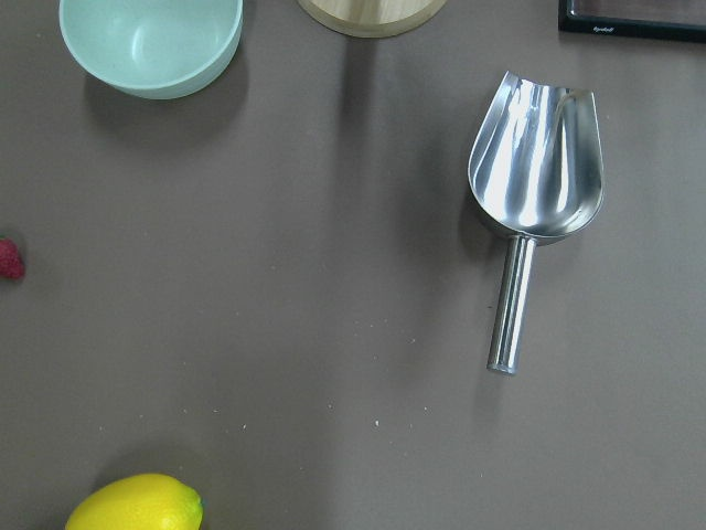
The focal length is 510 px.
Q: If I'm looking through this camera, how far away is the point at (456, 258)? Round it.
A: ~39 centimetres
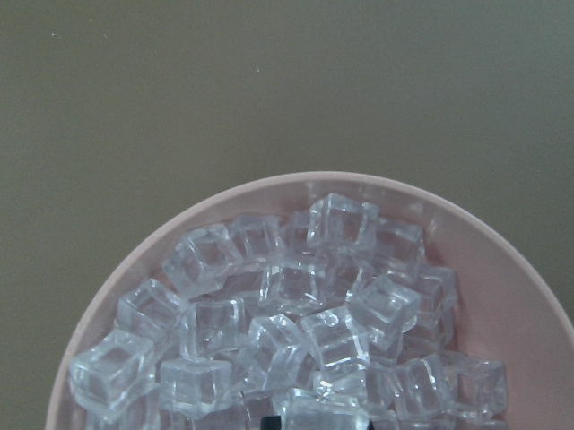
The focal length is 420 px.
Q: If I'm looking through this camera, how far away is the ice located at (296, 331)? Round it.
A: ~18 centimetres
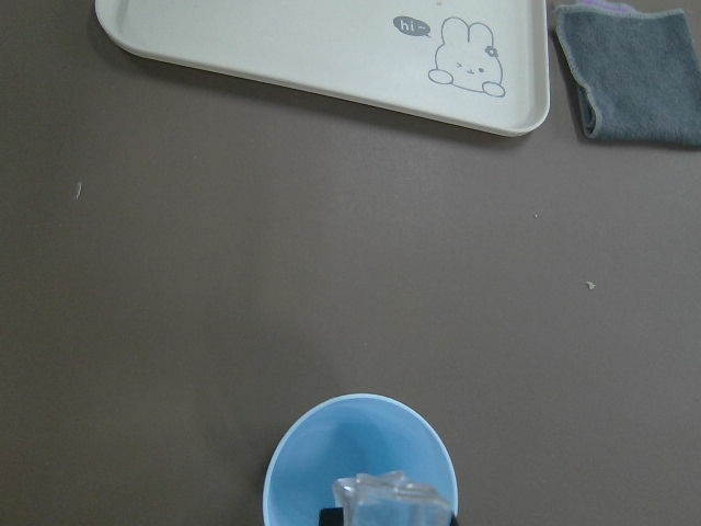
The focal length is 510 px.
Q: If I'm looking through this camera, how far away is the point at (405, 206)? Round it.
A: ~33 centimetres
